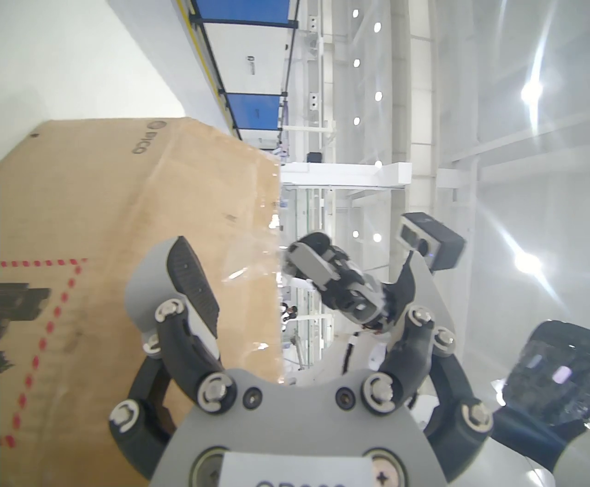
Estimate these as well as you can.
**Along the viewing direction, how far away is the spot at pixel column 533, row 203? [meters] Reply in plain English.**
3.32 m.

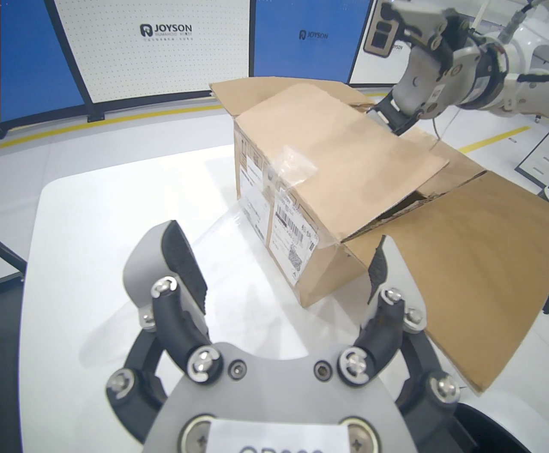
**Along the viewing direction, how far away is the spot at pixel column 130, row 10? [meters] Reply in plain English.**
1.33 m.

